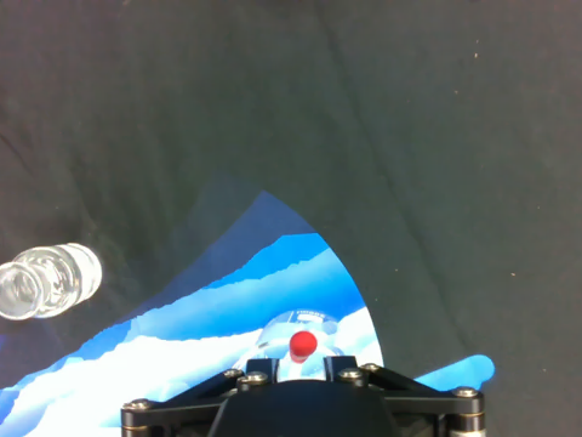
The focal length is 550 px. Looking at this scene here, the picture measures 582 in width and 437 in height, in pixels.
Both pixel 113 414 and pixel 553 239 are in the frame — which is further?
pixel 113 414

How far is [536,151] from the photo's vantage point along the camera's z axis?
1.242 feet

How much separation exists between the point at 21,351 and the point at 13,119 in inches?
6.85

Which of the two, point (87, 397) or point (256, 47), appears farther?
point (87, 397)

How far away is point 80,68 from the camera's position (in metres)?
0.40

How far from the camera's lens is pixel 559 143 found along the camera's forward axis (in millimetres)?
377

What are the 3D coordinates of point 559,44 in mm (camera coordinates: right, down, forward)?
(184, -119, 373)

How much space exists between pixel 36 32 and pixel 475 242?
349mm

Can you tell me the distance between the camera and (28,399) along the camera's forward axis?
1.401 ft

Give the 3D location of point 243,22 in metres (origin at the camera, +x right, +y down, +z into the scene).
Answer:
(-0.034, -0.138, 0.390)

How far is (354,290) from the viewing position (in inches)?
15.65

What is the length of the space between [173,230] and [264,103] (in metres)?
0.11

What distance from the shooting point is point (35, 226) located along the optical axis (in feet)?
1.36

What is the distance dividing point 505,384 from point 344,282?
0.451ft

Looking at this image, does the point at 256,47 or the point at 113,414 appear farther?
the point at 113,414

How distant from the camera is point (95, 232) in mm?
410

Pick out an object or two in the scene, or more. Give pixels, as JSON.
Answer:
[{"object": "red bulb", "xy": [302, 346]}]

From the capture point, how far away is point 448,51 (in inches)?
14.94
